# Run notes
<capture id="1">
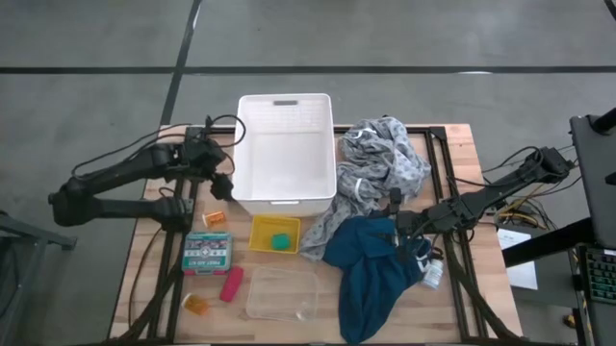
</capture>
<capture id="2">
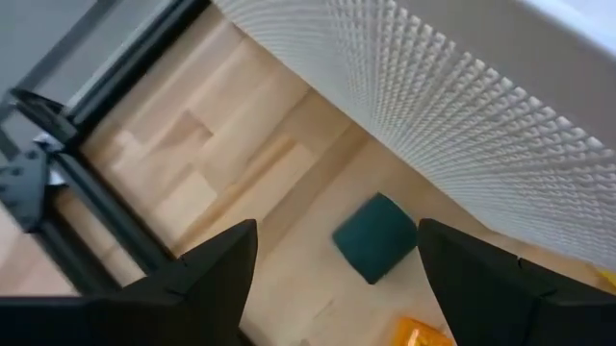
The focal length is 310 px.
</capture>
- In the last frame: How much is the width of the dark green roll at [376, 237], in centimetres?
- 5.3 cm.
